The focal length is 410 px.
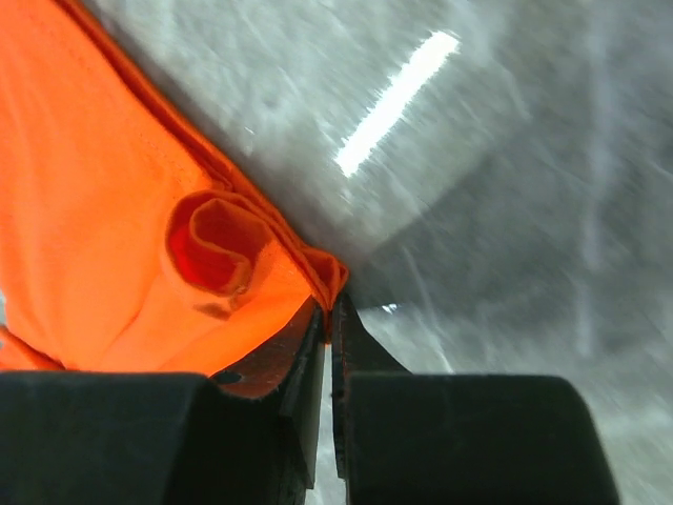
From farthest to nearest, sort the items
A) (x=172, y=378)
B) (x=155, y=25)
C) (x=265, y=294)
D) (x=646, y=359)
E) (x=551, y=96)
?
(x=265, y=294), (x=155, y=25), (x=646, y=359), (x=551, y=96), (x=172, y=378)

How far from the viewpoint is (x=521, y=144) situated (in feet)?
0.299

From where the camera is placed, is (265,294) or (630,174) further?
(265,294)

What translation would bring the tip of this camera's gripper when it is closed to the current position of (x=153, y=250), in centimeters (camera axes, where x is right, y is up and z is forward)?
(-7.7, 1.8, 2.8)

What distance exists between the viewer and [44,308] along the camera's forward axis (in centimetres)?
25.1

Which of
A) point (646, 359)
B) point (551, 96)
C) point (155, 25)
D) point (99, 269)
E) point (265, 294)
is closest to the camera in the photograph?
point (551, 96)

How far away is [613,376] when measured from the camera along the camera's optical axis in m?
0.112

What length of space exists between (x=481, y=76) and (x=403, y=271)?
6.2 centimetres

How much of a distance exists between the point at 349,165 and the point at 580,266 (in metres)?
0.065

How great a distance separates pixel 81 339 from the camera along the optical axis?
25.1 cm

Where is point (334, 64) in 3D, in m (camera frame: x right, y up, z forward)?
(-0.002, 0.046, 0.103)

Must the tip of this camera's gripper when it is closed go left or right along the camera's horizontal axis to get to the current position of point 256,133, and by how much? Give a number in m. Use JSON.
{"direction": "left", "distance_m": 0.022}

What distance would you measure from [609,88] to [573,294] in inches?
1.98

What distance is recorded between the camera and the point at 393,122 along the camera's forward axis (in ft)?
0.340

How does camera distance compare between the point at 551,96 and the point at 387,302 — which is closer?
the point at 551,96

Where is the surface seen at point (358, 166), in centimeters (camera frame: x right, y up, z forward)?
(0.4, 2.3, 11.6)

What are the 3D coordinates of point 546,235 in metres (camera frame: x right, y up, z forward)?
(0.049, 0.004, 0.100)

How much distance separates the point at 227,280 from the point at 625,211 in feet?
0.388

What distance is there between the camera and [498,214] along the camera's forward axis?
0.337 ft

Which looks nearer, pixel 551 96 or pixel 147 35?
pixel 551 96

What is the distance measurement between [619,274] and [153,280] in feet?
0.584

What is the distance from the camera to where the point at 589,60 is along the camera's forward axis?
77 mm

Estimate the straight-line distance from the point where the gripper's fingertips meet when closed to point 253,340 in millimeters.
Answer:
42

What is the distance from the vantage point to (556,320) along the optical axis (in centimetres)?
11.1

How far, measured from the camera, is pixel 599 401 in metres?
0.119

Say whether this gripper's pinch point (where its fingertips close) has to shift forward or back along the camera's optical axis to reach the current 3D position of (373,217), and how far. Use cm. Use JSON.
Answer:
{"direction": "back", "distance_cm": 2.6}

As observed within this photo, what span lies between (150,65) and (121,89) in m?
0.015
